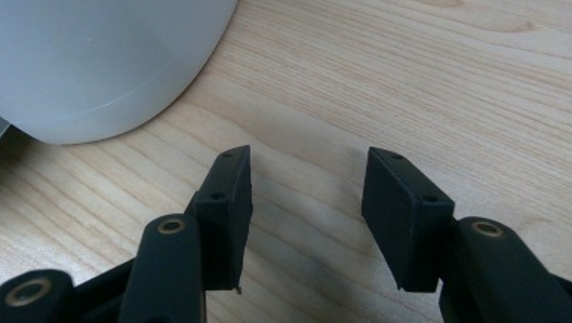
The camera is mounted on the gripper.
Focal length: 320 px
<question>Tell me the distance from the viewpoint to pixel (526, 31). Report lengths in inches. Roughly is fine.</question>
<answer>About 6 inches</answer>
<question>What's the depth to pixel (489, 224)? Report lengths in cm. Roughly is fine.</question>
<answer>About 7 centimeters</answer>
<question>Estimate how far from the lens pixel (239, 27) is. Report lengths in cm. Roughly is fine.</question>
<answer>About 15 centimeters</answer>
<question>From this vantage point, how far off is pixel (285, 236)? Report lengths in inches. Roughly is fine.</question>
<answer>About 4 inches</answer>
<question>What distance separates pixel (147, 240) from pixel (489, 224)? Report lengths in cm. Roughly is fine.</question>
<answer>About 7 centimeters</answer>
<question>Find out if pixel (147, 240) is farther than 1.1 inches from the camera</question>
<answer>Yes</answer>
